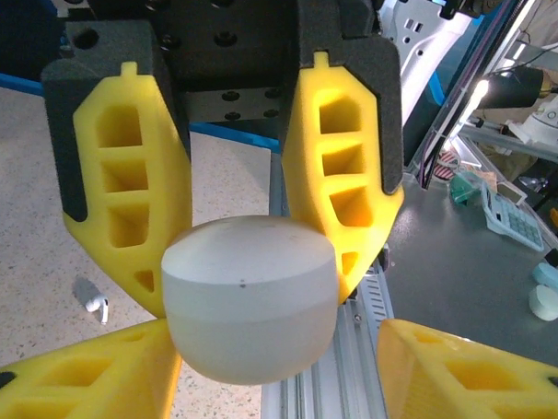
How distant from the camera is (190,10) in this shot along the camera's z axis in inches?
3.62

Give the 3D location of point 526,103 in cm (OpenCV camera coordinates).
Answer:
(59.4, -25.4, 85.9)

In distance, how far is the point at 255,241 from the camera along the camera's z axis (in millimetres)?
78

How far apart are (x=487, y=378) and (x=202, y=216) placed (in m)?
0.488

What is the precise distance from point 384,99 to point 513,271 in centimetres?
68.0

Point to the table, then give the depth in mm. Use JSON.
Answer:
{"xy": [25, 217], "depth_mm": 443}

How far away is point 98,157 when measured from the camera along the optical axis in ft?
0.269

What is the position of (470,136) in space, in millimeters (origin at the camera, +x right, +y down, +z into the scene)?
(594, -226, 1114)

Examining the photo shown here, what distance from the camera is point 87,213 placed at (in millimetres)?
83

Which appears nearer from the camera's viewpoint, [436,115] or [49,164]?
[49,164]

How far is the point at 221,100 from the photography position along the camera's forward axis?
0.425 feet

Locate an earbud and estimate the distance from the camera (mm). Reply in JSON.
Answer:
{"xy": [94, 302], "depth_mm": 372}

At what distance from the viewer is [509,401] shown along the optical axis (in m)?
0.056

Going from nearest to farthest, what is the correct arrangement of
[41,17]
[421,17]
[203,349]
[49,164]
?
[203,349], [421,17], [49,164], [41,17]

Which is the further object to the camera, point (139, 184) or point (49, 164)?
point (49, 164)

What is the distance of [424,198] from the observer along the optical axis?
29.42 inches

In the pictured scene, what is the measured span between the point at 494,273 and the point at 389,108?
640mm

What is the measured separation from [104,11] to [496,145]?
128.4cm

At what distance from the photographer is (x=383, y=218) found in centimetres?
9.2
